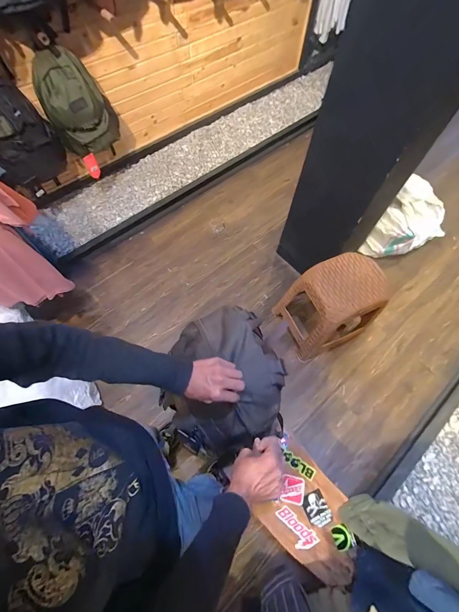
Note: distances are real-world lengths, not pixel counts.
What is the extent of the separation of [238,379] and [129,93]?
1734 millimetres

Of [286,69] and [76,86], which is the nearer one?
[76,86]

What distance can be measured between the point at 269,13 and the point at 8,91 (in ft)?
4.81

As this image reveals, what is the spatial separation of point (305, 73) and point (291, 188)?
1.07 metres

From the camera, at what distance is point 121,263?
1696 millimetres

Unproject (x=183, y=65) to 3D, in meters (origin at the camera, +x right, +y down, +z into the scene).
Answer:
(-0.261, -1.372, 1.553)

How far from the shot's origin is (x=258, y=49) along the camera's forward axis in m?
1.70

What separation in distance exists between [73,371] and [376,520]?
0.80 m

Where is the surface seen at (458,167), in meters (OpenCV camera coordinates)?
(1.608, -0.980, 1.981)

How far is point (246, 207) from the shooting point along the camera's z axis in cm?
187.8

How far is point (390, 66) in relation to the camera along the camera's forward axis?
2.665 feet

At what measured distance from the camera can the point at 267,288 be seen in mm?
1596

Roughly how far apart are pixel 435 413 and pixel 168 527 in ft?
4.35

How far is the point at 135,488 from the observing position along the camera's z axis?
391 millimetres

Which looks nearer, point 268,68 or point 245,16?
point 245,16

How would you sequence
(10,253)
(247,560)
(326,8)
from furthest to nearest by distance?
(326,8) → (247,560) → (10,253)

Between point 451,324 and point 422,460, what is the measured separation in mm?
715

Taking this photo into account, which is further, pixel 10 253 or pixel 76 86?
pixel 76 86

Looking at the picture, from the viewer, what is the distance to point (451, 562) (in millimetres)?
534

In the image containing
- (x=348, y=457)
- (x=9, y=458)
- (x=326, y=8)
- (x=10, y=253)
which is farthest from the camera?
(x=326, y=8)

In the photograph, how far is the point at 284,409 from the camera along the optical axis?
1.36 meters

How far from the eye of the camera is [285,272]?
1.60m

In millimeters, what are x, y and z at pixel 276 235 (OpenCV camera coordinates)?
(278, -425, 1682)
